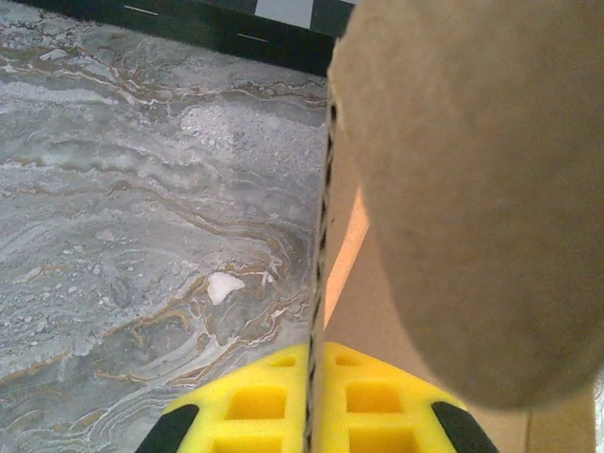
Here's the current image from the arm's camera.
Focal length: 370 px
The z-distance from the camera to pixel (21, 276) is 8.0in.
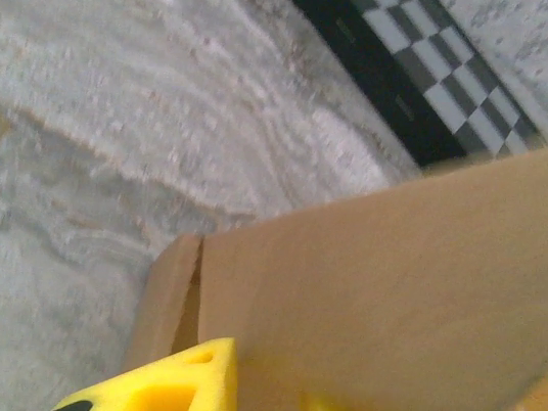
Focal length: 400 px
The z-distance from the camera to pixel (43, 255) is 6.1in.
